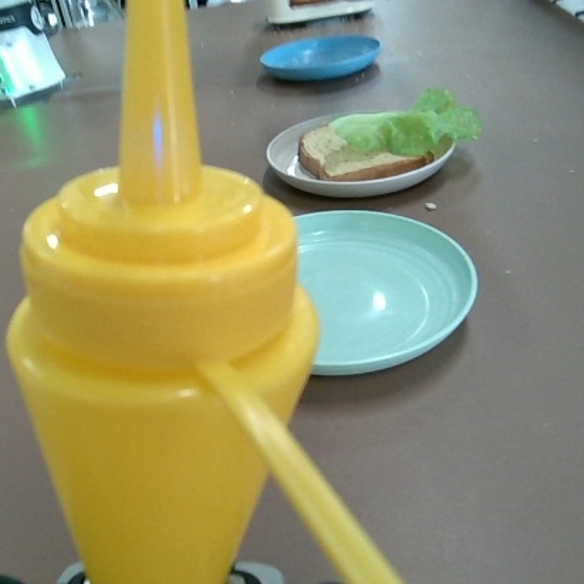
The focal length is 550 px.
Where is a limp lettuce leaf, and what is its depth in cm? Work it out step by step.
Position in the image: (405, 134)
Edges: (348, 144), (472, 108)
Size in the image = sqrt((472 - 348)^2 + (144 - 108)^2) = 129 px
Real size: about 14.0 cm
Depth = focal length * real size / size in the image = 550 * 14.0 / 129 = 59.7 cm
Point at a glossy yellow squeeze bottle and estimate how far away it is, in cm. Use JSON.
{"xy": [158, 259], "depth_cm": 6.5}
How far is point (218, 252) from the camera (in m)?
0.07
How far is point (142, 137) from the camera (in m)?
0.07
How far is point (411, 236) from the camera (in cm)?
44.8
